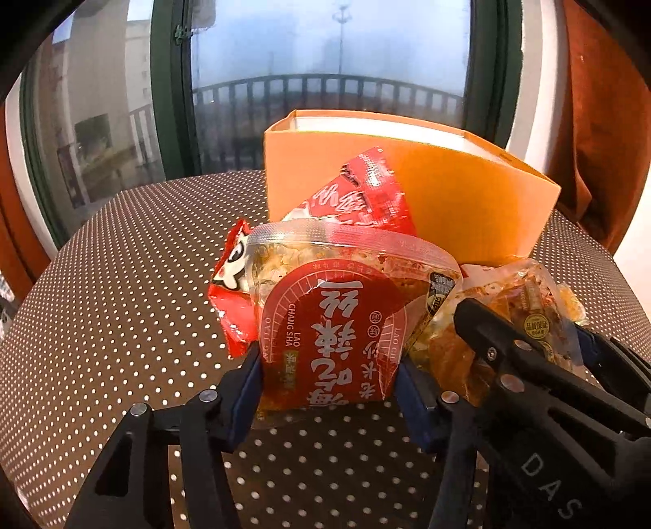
Looking at pixel (215, 457) and the red round label at (338, 322), the one further back is the red round label at (338, 322).
How much farther pixel (178, 253) is than pixel (373, 308) from the camera: 0.131 m.
The straight-line distance between pixel (523, 206) and the red round label at (338, 322) is 0.213 m.
The z-distance from the camera to pixel (523, 206) is 0.175 m.
The z-distance from the camera to pixel (297, 304) is 0.097 m.
